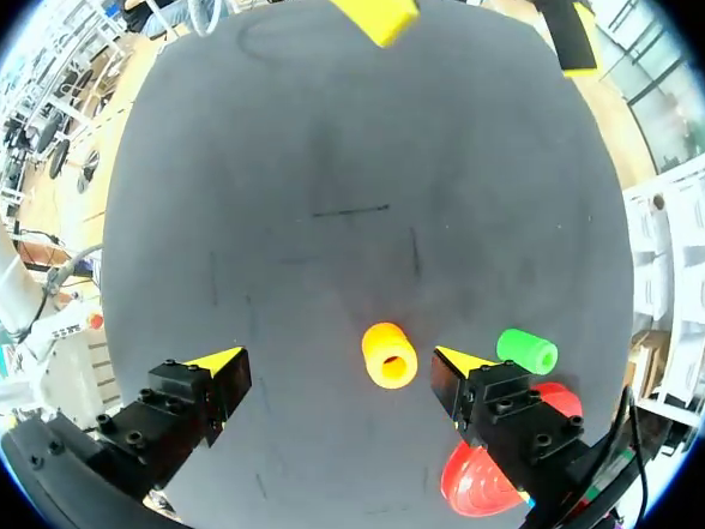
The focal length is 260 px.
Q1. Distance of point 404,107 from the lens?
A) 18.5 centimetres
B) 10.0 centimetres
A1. A

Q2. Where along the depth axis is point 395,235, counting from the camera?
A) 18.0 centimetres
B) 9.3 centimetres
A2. A

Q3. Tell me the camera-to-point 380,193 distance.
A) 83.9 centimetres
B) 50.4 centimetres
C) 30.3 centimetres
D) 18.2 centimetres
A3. D

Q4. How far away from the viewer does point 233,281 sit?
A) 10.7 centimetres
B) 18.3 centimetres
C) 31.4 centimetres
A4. B

